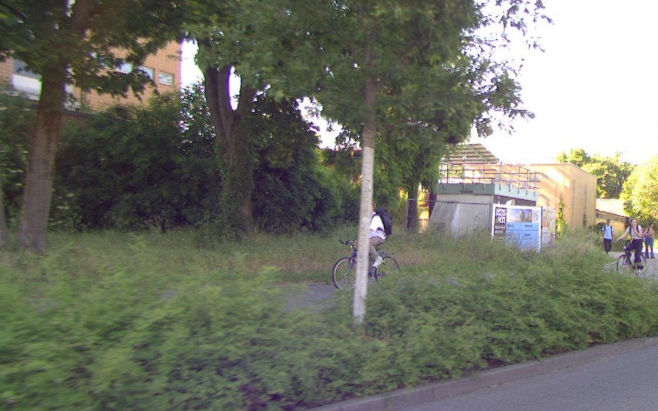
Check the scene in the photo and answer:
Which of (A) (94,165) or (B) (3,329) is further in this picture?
(A) (94,165)

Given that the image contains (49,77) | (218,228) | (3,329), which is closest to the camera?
(3,329)

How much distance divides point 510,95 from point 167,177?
1920 centimetres

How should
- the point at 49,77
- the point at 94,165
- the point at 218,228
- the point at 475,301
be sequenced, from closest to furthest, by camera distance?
the point at 475,301
the point at 49,77
the point at 218,228
the point at 94,165

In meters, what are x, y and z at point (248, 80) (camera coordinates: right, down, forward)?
(-0.74, -1.15, 5.95)

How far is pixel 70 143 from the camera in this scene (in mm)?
23037

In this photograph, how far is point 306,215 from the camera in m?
24.7

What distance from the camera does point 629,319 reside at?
23.7 ft

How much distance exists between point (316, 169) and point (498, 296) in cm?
1911

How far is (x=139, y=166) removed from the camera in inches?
844

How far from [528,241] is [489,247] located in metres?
1.99

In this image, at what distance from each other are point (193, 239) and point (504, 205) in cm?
1052

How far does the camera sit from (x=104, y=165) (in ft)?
76.6

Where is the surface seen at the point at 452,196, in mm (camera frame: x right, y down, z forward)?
(4864, -351, 23038)

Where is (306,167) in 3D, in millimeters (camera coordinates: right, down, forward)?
(-822, -1468, 24544)

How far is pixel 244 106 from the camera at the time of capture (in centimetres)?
1310

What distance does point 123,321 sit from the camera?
4.55 m

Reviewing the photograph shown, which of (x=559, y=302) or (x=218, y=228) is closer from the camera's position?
(x=559, y=302)

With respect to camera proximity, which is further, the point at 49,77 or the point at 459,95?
the point at 49,77

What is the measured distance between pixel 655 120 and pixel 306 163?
41.5m

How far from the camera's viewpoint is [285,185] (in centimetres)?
2350

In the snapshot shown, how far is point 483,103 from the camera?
6.10m

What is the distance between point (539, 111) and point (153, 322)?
13.9 feet
